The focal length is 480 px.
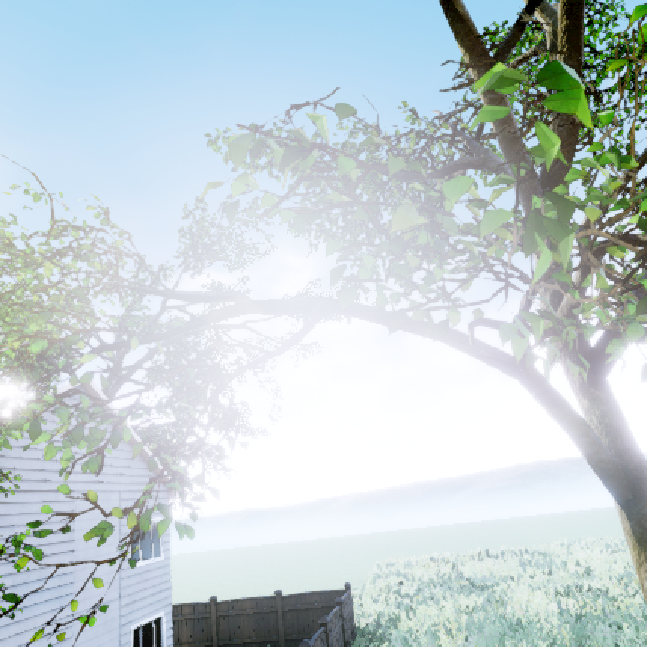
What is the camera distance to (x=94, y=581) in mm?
4346

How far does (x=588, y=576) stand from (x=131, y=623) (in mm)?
21869

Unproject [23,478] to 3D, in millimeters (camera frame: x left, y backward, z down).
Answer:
(6981, -10951, 3660)

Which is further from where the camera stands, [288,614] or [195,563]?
[195,563]

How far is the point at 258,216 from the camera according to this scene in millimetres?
2056

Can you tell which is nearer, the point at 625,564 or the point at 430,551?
the point at 625,564

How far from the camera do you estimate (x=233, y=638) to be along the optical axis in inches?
697

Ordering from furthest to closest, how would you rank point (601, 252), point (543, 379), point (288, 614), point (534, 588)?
1. point (534, 588)
2. point (288, 614)
3. point (543, 379)
4. point (601, 252)

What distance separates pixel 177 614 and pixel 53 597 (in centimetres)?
905

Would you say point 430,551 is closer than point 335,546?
Yes

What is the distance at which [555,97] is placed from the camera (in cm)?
128

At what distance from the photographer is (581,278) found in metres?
5.55

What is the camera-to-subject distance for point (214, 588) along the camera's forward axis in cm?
3622

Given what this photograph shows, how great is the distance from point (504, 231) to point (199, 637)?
2091 centimetres

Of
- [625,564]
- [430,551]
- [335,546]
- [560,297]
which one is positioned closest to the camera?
[560,297]

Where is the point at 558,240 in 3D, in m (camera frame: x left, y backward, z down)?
(-0.67, -1.39, -0.23)

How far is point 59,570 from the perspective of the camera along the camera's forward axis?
37.3 ft

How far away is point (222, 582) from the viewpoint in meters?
39.0

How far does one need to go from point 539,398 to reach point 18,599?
5.87 metres

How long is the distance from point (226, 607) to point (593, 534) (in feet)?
122

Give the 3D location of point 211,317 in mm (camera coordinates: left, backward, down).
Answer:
(1431, -6224, -44)

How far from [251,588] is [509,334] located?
38.7 metres

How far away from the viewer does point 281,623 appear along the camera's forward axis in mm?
17509
